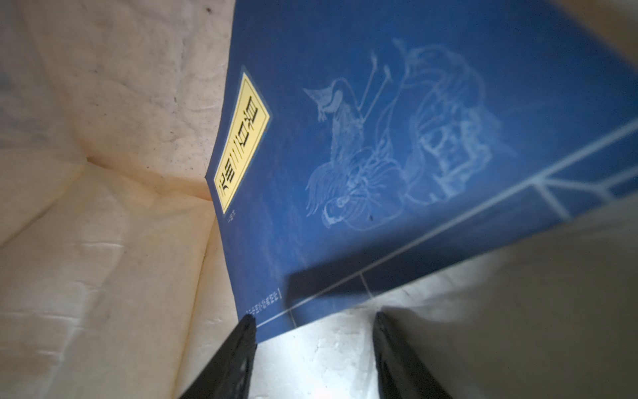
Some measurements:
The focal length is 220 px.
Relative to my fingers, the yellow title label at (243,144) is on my left.
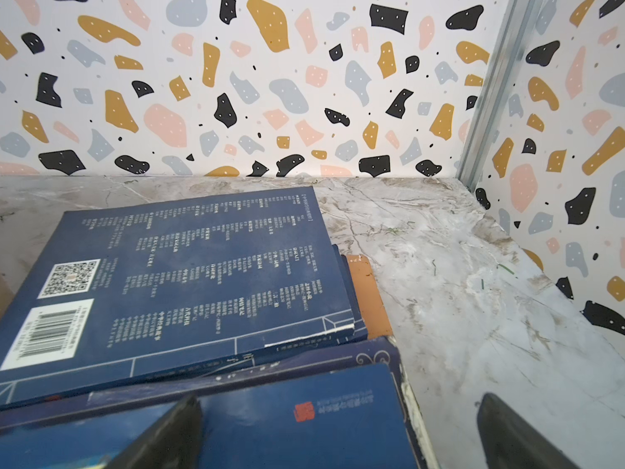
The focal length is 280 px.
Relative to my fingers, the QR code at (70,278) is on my left.
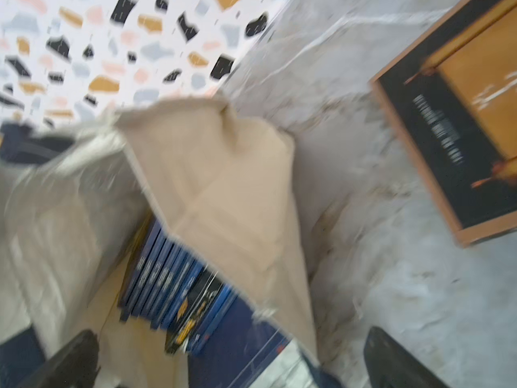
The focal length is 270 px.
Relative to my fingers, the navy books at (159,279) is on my left.
